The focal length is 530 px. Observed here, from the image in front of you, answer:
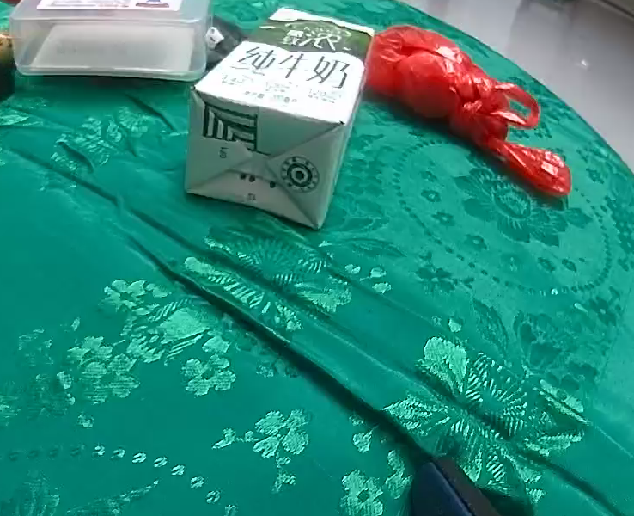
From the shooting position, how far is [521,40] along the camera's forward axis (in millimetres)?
2184

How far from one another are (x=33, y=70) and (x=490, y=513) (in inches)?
9.57

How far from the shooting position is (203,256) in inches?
5.93

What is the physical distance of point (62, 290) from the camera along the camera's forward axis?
13.3cm

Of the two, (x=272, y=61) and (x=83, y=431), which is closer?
(x=83, y=431)

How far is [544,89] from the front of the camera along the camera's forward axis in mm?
342

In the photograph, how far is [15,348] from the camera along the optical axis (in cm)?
11.7

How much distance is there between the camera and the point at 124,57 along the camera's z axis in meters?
0.211

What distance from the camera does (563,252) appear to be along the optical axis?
0.636 feet

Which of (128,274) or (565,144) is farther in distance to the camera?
(565,144)

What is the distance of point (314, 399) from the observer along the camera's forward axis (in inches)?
4.76

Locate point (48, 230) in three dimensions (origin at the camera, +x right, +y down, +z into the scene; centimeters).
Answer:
(-8.3, -1.0, 15.0)

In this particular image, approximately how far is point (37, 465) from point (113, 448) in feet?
0.059

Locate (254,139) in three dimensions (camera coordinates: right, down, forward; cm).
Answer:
(-1.8, -3.5, 15.5)

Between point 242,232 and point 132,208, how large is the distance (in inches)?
1.46

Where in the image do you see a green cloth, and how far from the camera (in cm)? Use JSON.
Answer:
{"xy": [109, 292], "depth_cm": 13.4}

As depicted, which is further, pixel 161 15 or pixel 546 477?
pixel 161 15

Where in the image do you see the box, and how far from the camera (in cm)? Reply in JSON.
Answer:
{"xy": [113, 21], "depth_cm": 20.0}

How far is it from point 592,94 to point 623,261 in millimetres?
2089
